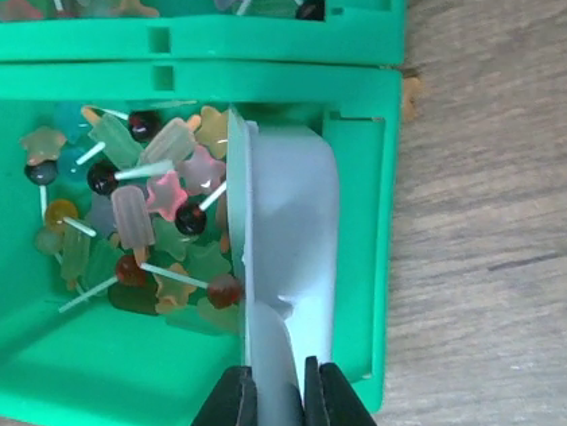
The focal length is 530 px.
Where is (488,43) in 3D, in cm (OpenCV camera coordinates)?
(7.2, -5.9, 18.4)

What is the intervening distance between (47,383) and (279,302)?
12.2cm

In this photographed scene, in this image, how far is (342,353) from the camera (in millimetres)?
176

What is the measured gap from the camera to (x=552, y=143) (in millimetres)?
184

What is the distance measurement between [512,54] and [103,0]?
0.161 meters

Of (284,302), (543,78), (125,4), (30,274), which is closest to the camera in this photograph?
(284,302)

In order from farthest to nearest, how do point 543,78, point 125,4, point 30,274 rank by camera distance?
point 30,274 > point 125,4 > point 543,78

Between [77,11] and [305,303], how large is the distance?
0.569 ft

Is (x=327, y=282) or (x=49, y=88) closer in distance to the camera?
(x=327, y=282)

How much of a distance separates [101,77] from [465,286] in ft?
0.491

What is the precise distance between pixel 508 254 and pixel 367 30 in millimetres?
102

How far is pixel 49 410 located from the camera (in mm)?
181

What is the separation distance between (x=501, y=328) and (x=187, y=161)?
14.1 centimetres

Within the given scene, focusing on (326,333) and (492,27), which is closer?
(326,333)

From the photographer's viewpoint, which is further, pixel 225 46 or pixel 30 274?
pixel 30 274

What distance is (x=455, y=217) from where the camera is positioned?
0.200 m

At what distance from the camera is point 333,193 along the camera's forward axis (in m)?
0.124

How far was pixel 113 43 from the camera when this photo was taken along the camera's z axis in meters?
0.140

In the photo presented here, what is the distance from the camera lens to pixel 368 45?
0.490 ft

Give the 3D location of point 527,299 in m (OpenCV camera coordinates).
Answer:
(0.091, 0.032, 0.198)

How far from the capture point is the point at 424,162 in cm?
19.9

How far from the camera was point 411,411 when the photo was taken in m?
0.221

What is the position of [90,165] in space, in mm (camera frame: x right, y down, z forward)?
(-87, -22, 236)
